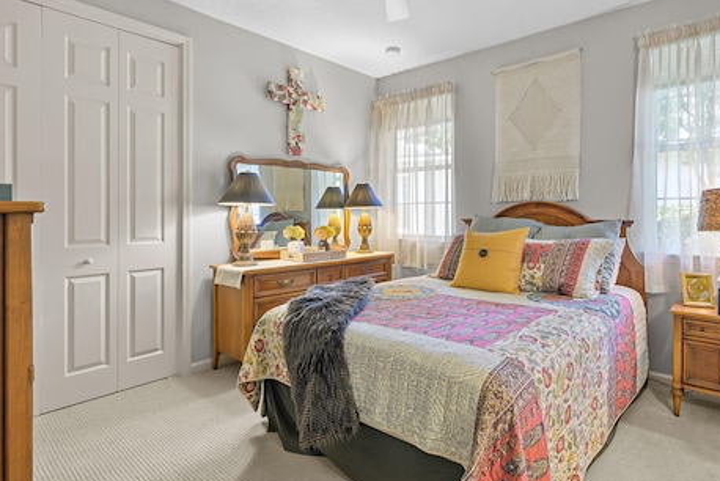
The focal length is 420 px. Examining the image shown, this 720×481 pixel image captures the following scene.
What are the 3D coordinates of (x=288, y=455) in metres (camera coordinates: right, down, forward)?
(-0.33, 1.06, 2.27)

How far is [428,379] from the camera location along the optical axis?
1.58m

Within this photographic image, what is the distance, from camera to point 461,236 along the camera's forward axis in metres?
3.27

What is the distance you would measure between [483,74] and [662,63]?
59.1 inches

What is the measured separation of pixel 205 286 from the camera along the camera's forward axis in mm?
3578

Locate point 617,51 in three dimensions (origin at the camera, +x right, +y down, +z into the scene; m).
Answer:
(1.93, -1.42, 2.86)

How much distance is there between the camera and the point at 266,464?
2.20 metres

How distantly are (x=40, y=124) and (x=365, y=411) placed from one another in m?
2.57

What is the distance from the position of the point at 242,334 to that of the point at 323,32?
2506mm

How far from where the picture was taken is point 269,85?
3773 millimetres

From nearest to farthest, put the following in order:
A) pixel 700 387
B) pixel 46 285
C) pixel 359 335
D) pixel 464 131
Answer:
pixel 359 335 → pixel 700 387 → pixel 46 285 → pixel 464 131

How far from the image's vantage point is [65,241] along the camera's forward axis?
2.93 metres

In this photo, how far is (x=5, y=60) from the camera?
2657 millimetres

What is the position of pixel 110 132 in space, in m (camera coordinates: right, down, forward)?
(-1.64, -0.74, 3.04)

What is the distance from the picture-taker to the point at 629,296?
2.57m

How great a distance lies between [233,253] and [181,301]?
510mm

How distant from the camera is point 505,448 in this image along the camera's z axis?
1341 millimetres

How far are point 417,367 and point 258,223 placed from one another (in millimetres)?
2502

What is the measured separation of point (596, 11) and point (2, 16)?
151 inches

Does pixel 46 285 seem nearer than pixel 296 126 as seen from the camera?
Yes

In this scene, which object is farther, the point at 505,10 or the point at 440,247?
the point at 440,247

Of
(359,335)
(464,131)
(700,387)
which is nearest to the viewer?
(359,335)
